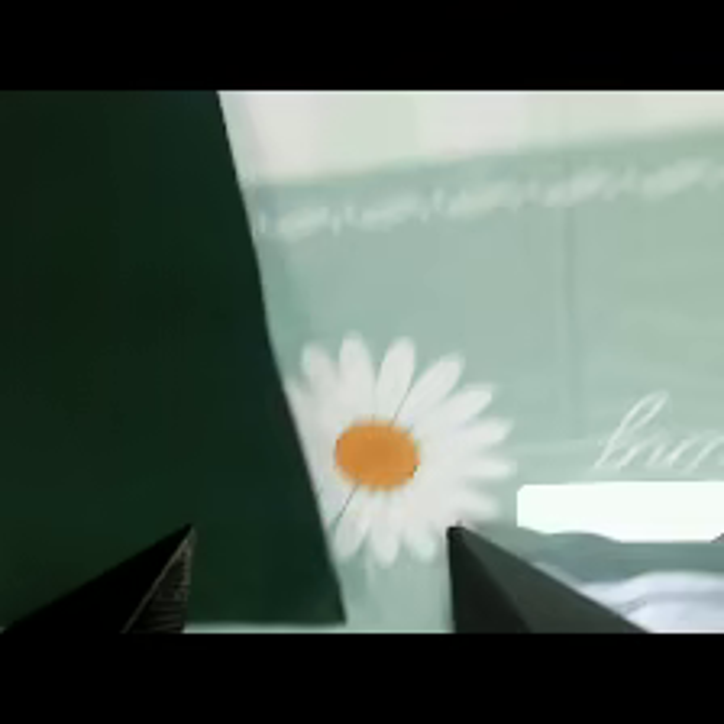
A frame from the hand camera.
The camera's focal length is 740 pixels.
Input: Work out how far pixel (722,502) is from pixel (263,273). Report lengths in centimetres. Answer in a sentence.
Output: The direct distance between pixel (722,502) and pixel (263,273) works out to 23.1 centimeters.
Input: Work out how far pixel (279,531) is from pixel (609,557). Report lengths in centimetres. Answer in a sentence.
Output: The direct distance between pixel (279,531) and pixel (609,557) works out to 16.0 centimeters.
Input: Work out how far pixel (172,538) is from pixel (366,434). Report lengths in centimetres. Answer in a sentence.
Output: The direct distance between pixel (172,538) and pixel (366,434) works out to 17.2 centimeters.
Input: What's the distance from my viewpoint to pixel (279,531) in centimetres? Answer in a sentence.
Output: Pixel (279,531) lies at roughly 36.9 centimeters from the camera.
Input: distance camera pixel (405,156)
Report lengths in centimetres. Answer in a sentence.
Output: Seen from the camera, pixel (405,156) lies at a depth of 29.3 centimeters.
Input: Looking at this photo, what's the depth of pixel (609,557) in centimetres? Answer in a sentence.
Output: Pixel (609,557) lies at roughly 35.6 centimeters from the camera.
Input: Let me know the depth of pixel (263,273). Report lengths in centimetres. Answer in a sentence.
Output: Measured from the camera, pixel (263,273) is 31.8 centimeters away.
Input: How far away from the viewer does pixel (172,538) sit in centimetres? Answer in a sentence.
Output: The camera is separated from pixel (172,538) by 18.4 centimeters.
